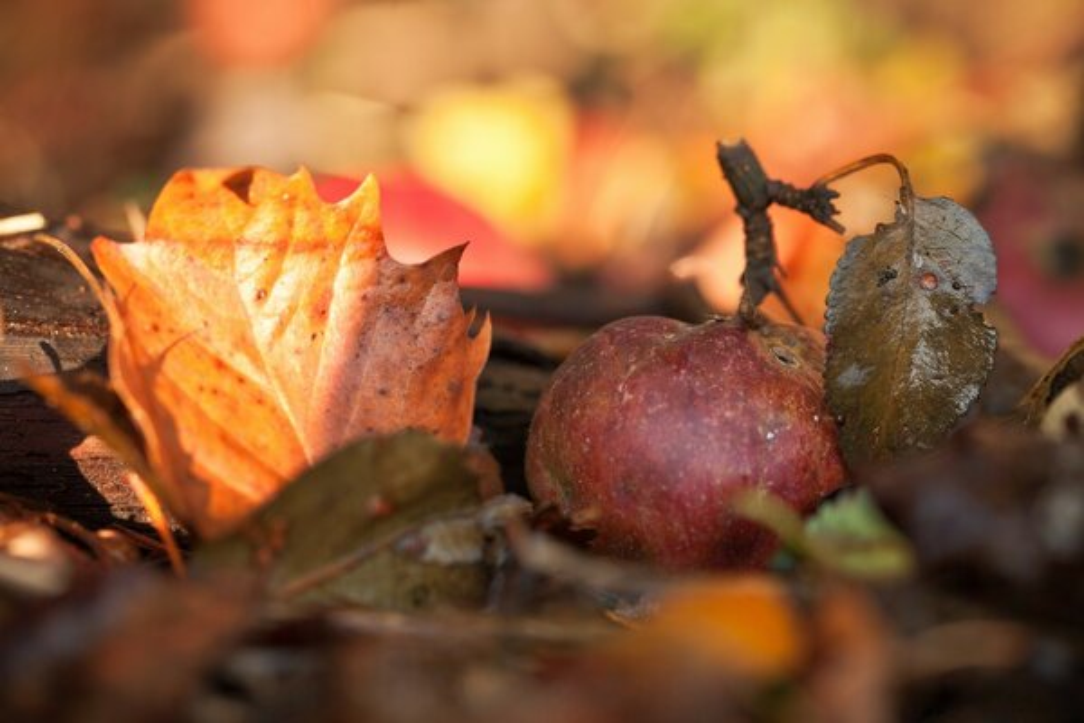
Operator: Could you estimate how far the small stick seen at [761, 225] is from the camera?
Robot: about 44.0 cm
Operator: From the camera, how far is the apple seen at [685, 436]?
Robot: about 38.4 cm
Operator: In the actual world, the green leaf seen at [374, 526] is how far from the apple seen at [685, 436]?
Robot: about 6.2 cm
Operator: how far between the orange maple leaf seen at [277, 337] and the small stick seen at [761, 225]
Robot: about 10.3 cm
Operator: In this picture, how far from the camera is the orange maple leaf seen at [277, 337]?
Robot: about 39.7 cm
Operator: What is the distance between the camera and the green leaf seen at [374, 526]?
Robot: about 35.3 cm
